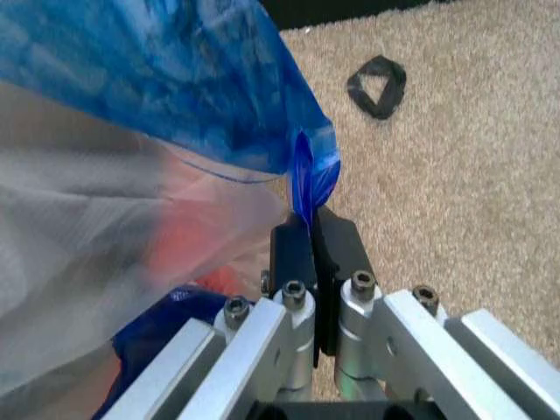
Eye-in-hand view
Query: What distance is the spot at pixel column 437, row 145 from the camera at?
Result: 28.4 cm
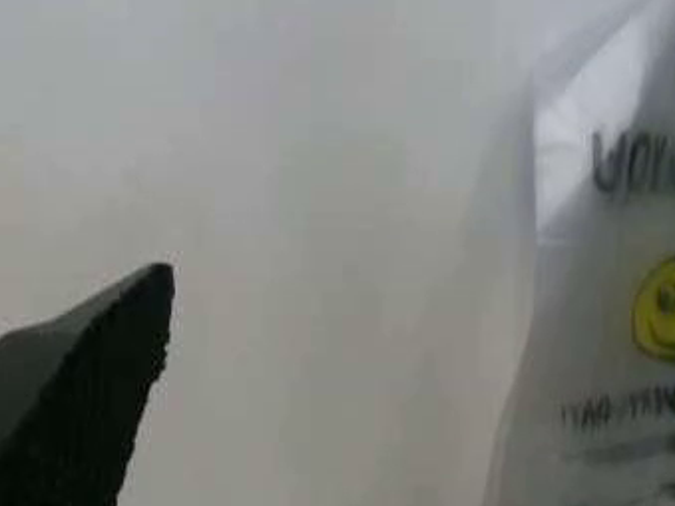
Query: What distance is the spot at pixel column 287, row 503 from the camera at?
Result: 57.4 cm
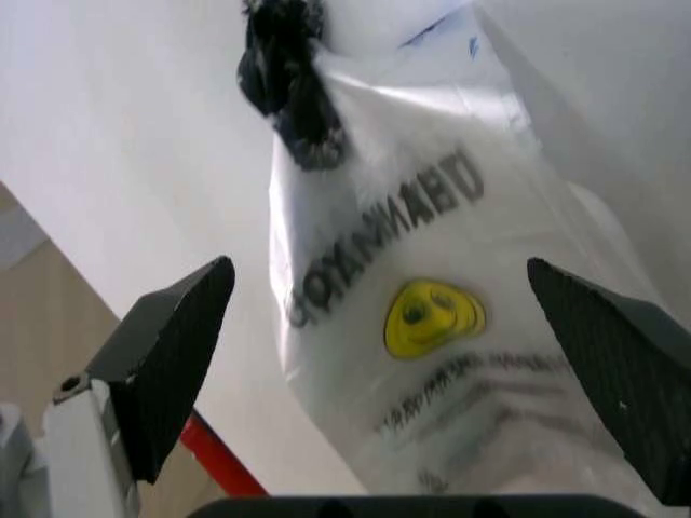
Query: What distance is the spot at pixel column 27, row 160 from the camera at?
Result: 68.8 cm
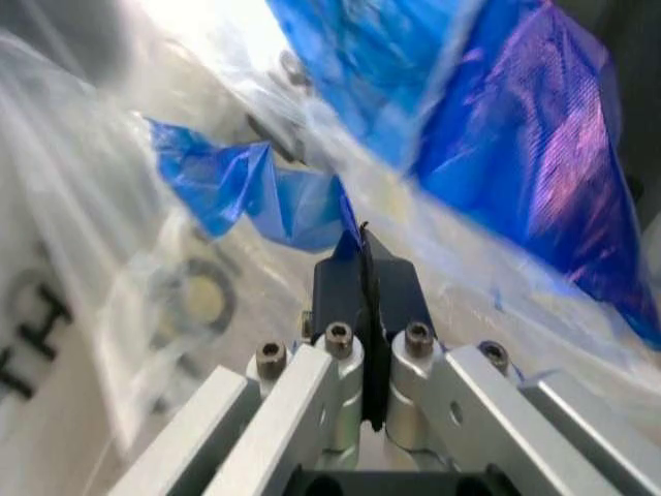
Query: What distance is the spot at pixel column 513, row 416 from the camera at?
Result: 6.2 cm
